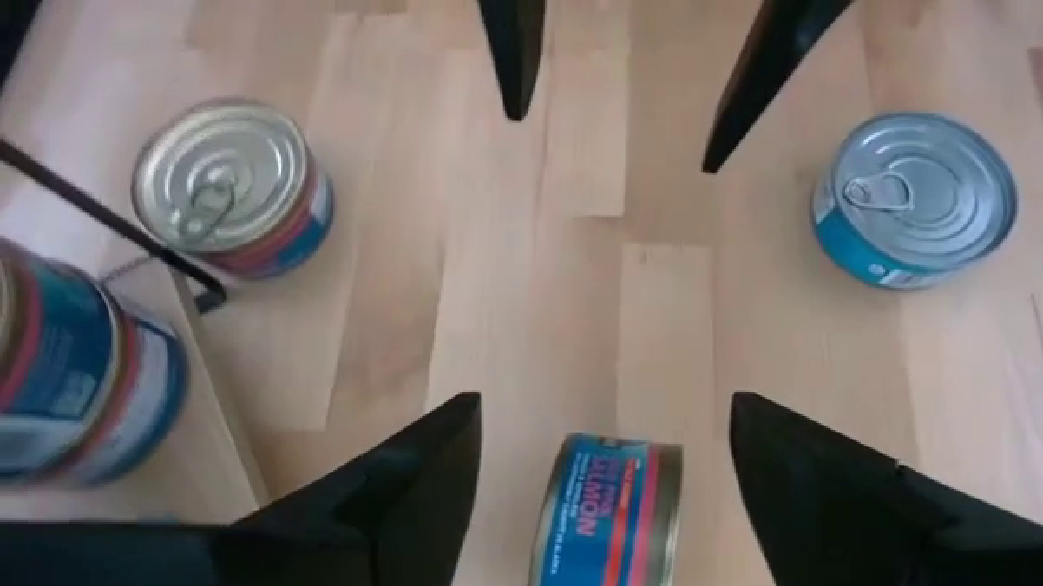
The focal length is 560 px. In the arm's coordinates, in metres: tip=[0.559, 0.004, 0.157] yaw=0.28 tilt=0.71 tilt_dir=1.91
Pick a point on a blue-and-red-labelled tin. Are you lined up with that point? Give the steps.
Blue-and-red-labelled tin: at (603, 553)
Going straight down, the gripper lands at: (604, 465)
Gap right in the picture ≈ -0.001 m
Gap up in the picture ≈ -0.029 m
Picture right, in the arm's axes = (cos(yaw), sin(yaw)) = (cos(0.28), sin(0.28)) = (0.961, 0.276)
Picture up, in the arm's axes = (-sin(yaw), cos(yaw)) = (-0.276, 0.961)
Move = gap right × picture right + gap up × picture up = -0.001 × (0.961, 0.276) + (-0.029) × (-0.276, 0.961) = (0.007, -0.028) m
New position = tip + move = (0.559, 0.004) + (0.007, -0.028) = (0.566, -0.024) m
Distance to move = √(0.007² + (-0.028)²) = 0.029 m
Lined up (within 0.02 m)? 0.029 ≥ 0.02, so no
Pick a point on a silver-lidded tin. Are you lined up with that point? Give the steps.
Silver-lidded tin: at (915, 196)
Going straight down, the gripper lands at: (604, 465)
Gap right in the picture ≈ 0.154 m
Gap up in the picture ≈ 0.127 m
Picture right, in the arm's axes = (cos(yaw), sin(yaw)) = (cos(0.28), sin(0.28)) = (0.961, 0.276)
Picture up, in the arm's axes = (-sin(yaw), cos(yaw)) = (-0.276, 0.961)
Move = gap right × picture right + gap up × picture up = 0.154 × (0.961, 0.276) + 0.127 × (-0.276, 0.961) = (0.113, 0.165) m
New position = tip + move = (0.559, 0.004) + (0.113, 0.165) = (0.672, 0.169) m
Distance to move = √(0.113² + 0.165²) = 0.200 m
Lined up (within 0.02 m)? 0.200 ≥ 0.02, so no
